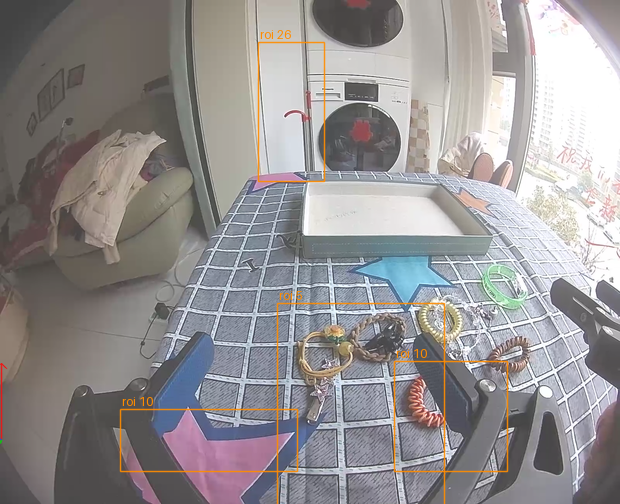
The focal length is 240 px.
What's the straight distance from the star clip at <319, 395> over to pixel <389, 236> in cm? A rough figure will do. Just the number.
20
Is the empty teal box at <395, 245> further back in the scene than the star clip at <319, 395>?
yep
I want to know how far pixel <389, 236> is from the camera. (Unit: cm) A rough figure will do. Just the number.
29
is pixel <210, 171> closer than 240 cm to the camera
yep
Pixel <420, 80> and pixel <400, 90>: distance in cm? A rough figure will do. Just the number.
28
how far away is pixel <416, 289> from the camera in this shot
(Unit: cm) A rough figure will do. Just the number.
26
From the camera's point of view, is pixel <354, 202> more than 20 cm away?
yep
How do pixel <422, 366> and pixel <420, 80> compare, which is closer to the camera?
pixel <422, 366>
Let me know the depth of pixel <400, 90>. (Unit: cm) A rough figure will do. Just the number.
103
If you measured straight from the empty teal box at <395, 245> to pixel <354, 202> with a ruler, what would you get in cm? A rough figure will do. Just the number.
17
